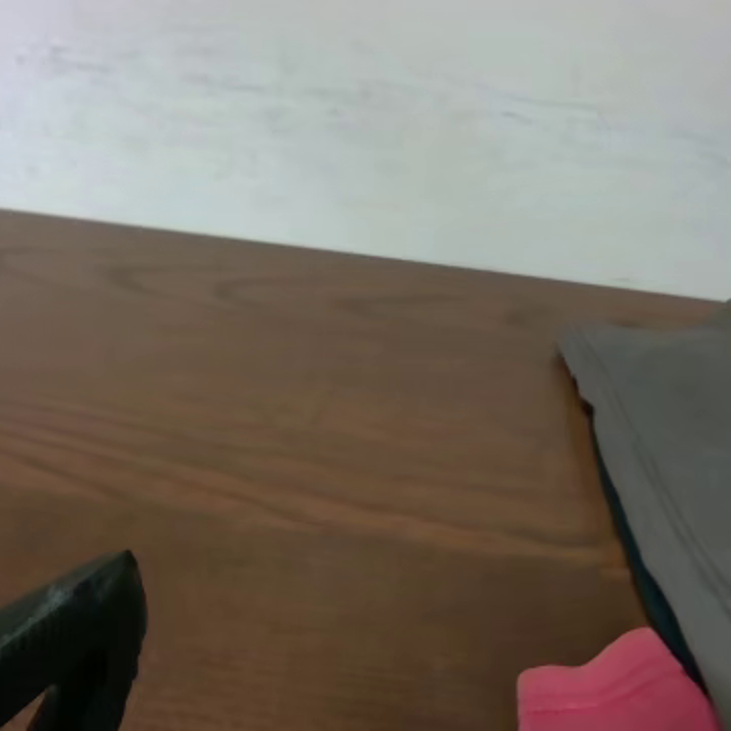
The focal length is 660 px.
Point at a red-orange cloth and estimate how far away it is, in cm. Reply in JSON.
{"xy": [626, 691], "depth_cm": 24.1}
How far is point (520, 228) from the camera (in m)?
0.567
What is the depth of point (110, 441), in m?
0.364
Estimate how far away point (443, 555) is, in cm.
31.9
